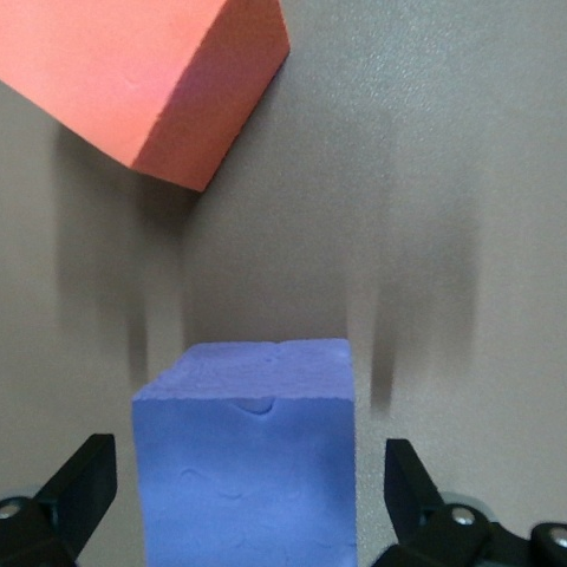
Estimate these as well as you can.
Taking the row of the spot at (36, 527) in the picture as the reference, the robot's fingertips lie above it.
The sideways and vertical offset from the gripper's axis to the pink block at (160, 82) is 1.8 cm to the left and 11.5 cm up.
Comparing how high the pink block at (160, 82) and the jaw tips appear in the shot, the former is higher.
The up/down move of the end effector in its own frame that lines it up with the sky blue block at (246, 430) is 2.9 cm up.
